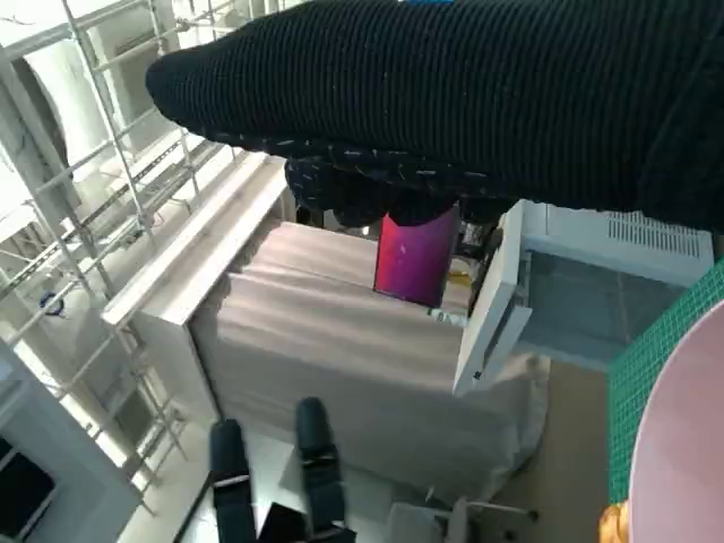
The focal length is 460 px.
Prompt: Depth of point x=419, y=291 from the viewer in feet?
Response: about 7.2 ft

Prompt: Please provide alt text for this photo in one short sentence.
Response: A tilted indoor view shows a dark sleeve, an open drawer and a window with a metal grille.

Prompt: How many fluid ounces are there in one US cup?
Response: 8 fluid ounces

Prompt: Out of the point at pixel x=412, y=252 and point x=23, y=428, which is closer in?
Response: the point at pixel x=412, y=252

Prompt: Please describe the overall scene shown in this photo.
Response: The photo shows an indoor space seen from a tilted angle, with a window covered by a metal grille on the left and a long pale curtain or cloth beside it. A dark ribbed sleeve extends across the top, and below it there is an open white drawer. Two dark gripper fingers are visible at the bottom edge, and part of a pink rounded object appears on the right.

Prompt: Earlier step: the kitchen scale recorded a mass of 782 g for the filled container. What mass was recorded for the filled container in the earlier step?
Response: 782 g

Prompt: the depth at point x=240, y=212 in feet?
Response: about 13.0 ft

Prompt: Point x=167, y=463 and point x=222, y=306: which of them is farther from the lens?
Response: point x=167, y=463

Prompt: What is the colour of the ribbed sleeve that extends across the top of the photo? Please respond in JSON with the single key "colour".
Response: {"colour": "black"}

